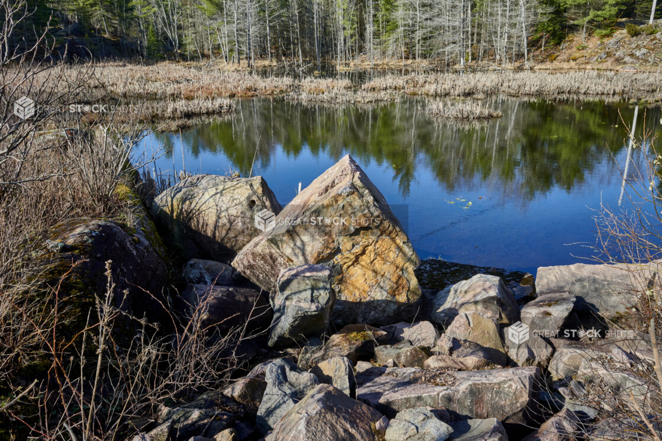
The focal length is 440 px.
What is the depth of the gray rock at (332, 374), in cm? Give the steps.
Endpoints: (310, 370), (355, 392)
Physical size ≈ 34.7 cm
Size in the image = √((355 − 310)² + (392 − 370)²) = 50 px
Distance = focal length × physical size ÷ size in the image = 440 × 34.7 ÷ 50 = 305.4 cm
